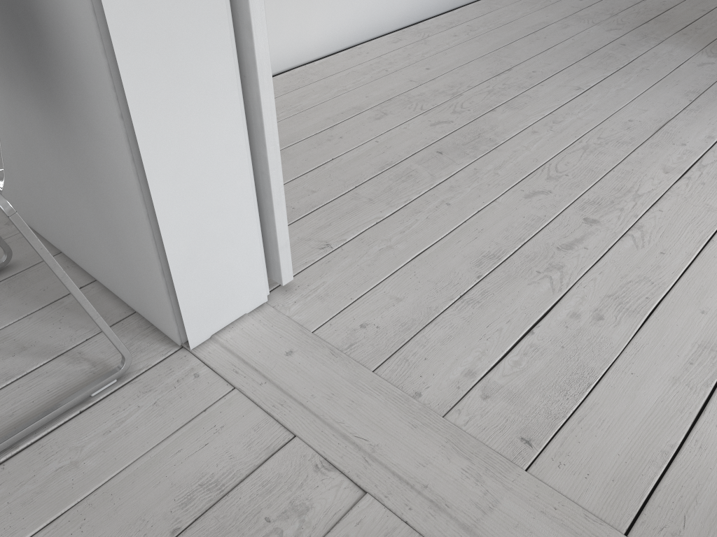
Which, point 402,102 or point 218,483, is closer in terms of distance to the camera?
point 218,483

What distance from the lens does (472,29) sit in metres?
3.02

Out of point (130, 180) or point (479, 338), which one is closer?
point (130, 180)

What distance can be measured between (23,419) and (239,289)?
1.55 ft

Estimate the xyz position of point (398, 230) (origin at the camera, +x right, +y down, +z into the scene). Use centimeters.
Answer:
(11, -9, 164)

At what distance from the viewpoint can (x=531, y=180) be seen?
6.02 feet

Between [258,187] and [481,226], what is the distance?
643 millimetres

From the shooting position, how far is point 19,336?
1.34 meters

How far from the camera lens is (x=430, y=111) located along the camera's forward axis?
225 centimetres

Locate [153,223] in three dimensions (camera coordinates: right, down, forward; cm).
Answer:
(-37, -8, 113)

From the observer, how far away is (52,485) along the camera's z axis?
3.42 feet

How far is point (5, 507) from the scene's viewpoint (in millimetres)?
1012

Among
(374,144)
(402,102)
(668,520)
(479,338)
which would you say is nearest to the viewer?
(668,520)

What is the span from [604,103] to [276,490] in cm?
189

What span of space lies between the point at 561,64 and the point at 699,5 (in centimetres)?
128

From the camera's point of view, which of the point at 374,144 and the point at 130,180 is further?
the point at 374,144

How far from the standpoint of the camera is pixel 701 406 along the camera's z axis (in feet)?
3.78

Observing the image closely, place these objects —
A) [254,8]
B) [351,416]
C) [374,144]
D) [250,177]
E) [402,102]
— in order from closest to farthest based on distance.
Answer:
[254,8] → [351,416] → [250,177] → [374,144] → [402,102]

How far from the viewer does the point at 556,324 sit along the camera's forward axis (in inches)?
52.6

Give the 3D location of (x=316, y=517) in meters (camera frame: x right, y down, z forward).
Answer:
(-0.07, 0.40, 0.99)

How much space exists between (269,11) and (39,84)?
1.52 metres

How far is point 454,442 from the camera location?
1094 millimetres

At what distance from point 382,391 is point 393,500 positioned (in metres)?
0.23
